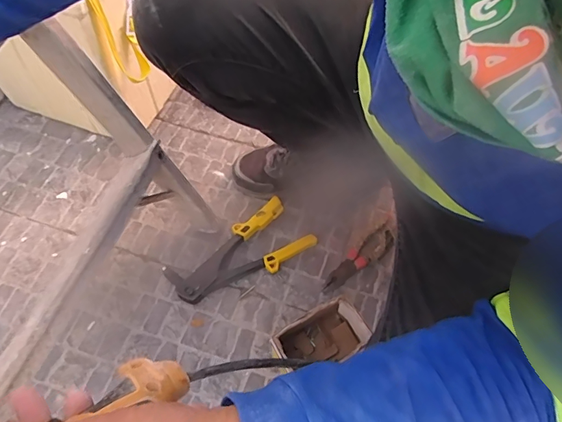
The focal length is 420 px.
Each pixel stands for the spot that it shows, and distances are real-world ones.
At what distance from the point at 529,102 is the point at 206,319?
62.0 cm

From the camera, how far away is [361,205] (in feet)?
2.723

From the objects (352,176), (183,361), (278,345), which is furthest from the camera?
(352,176)

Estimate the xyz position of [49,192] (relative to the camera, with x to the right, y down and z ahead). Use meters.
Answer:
(-0.451, -0.036, 0.810)

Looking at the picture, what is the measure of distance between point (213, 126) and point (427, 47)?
2.493 ft

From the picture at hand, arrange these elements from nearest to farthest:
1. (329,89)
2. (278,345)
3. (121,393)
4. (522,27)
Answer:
(522,27) → (121,393) → (329,89) → (278,345)

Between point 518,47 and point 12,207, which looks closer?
point 518,47

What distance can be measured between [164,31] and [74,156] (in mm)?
546

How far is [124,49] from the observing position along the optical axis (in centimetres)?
72.0

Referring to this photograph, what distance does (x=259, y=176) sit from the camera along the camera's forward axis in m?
0.779

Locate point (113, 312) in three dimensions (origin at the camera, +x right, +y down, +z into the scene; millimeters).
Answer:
(-281, 170, 697)

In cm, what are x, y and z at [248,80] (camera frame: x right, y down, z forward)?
(-3.6, -14.4, 46.0)

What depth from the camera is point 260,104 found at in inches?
20.05

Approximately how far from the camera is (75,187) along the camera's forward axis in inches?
32.24

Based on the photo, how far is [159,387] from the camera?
250mm

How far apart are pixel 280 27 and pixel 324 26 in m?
0.050

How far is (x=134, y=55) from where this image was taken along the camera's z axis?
0.736m

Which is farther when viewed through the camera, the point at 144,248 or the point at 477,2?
the point at 144,248

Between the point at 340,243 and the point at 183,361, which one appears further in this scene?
the point at 340,243

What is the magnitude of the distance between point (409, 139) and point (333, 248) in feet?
1.503

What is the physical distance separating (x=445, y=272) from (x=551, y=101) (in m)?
0.279

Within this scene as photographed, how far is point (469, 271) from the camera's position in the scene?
39.6cm

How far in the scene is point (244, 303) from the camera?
71.3cm
